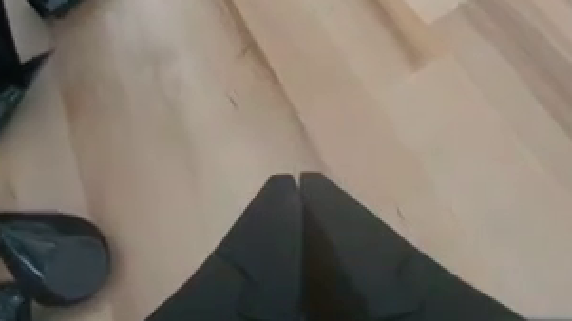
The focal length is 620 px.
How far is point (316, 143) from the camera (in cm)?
34.8
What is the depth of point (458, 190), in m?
0.31
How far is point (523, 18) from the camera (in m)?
0.35
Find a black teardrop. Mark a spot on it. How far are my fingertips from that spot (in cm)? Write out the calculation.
Where the fingertips would meet: pixel (301, 201), depth ≈ 10.9 cm
Black teardrop: pixel (52, 249), depth ≈ 34.8 cm
Ahead = object depth − fingertip depth = 34.8 − 10.9 = 23.9 cm
Right of the fingertips ≈ -11.7 cm
Down from the fingertips ≈ 6.8 cm
Distance = √(ahead² + right² + down²) = √(23.9² + (-11.7)² + 6.8²) = 27.5 cm
